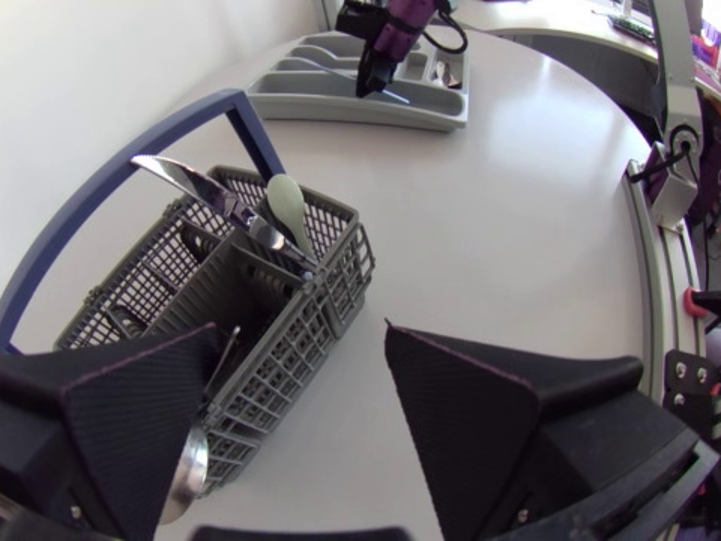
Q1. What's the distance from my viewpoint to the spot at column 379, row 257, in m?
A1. 0.346

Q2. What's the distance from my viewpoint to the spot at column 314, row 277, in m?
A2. 0.209

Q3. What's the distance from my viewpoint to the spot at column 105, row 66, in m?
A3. 0.436

